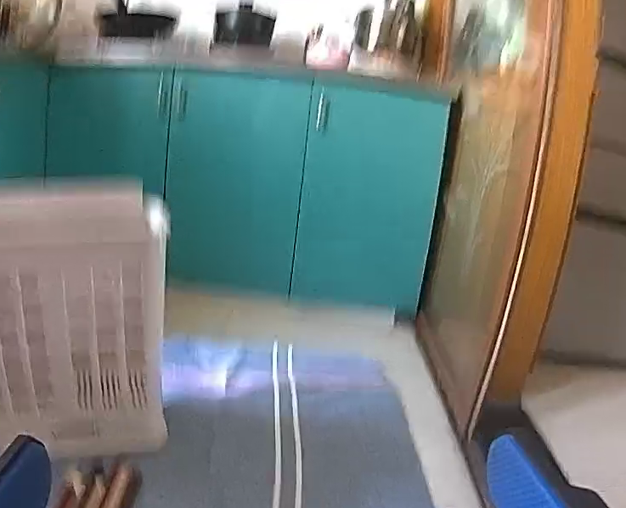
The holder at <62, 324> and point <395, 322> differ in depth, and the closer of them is the holder at <62, 324>.
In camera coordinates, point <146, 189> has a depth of 5 ft.
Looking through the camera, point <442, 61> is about 6 ft away.
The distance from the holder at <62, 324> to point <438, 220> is 5 ft.
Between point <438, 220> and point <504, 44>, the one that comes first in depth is point <504, 44>.
